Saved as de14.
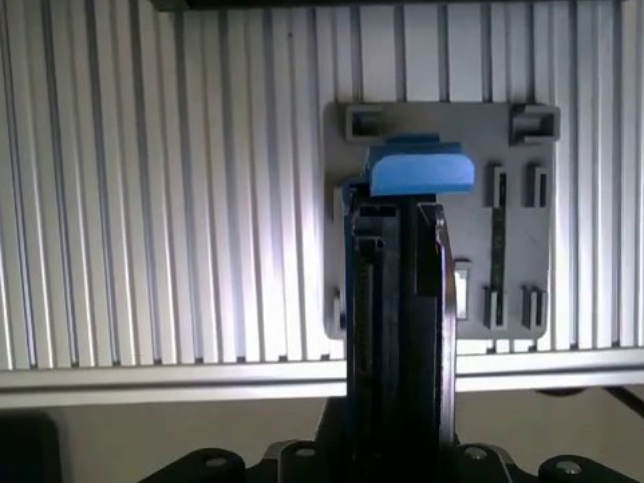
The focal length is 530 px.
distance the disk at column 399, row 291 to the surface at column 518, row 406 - 1302 mm
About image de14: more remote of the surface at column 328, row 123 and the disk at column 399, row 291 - the surface at column 328, row 123
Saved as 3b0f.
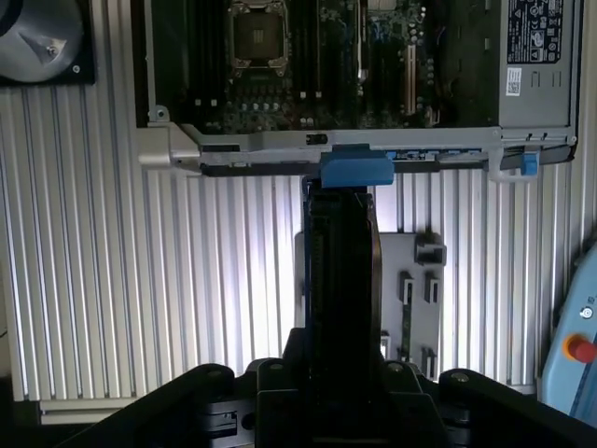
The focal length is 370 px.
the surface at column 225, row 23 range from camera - 486 mm
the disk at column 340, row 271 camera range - 119 mm
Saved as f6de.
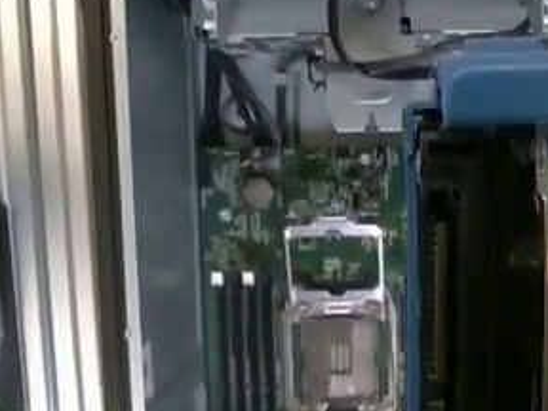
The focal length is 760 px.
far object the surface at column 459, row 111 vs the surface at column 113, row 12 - the surface at column 113, row 12
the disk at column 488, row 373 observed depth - 110 mm
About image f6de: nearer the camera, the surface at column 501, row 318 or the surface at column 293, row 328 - the surface at column 501, row 318
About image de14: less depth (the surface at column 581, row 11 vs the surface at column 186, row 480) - the surface at column 186, row 480
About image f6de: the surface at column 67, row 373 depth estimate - 557 mm
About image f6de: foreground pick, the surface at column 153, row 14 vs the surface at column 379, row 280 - the surface at column 153, row 14
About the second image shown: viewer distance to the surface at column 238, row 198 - 522 mm
